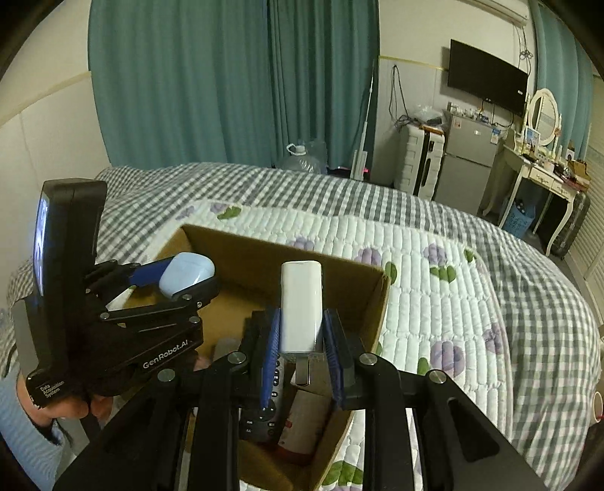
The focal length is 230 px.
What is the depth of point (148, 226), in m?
0.342
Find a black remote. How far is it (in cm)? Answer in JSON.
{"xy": [261, 416], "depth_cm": 18.9}
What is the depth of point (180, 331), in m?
0.116
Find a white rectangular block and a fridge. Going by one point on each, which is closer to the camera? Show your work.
White rectangular block: at (301, 306), depth ≈ 11.9 cm
Fridge: at (468, 159), depth ≈ 122.0 cm
Depths: 11.9 < 122.0
Closer: white rectangular block
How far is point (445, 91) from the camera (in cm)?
122.9
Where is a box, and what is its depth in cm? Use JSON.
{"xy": [287, 246], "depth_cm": 20.4}
